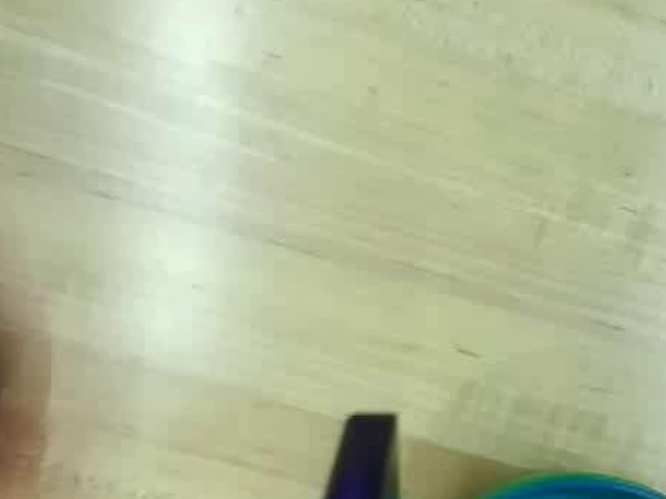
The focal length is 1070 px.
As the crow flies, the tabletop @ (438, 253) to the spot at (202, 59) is 9.9 centimetres.
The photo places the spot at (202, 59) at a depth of 36.7 centimetres.
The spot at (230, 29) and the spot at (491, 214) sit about 10.4 centimetres from each other.
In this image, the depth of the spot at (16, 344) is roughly 37.7 centimetres.
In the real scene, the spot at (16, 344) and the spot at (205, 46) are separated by 11.7 centimetres, point to point.
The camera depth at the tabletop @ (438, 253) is 36.6 centimetres.
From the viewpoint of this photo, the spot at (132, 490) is 37.8 centimetres away.
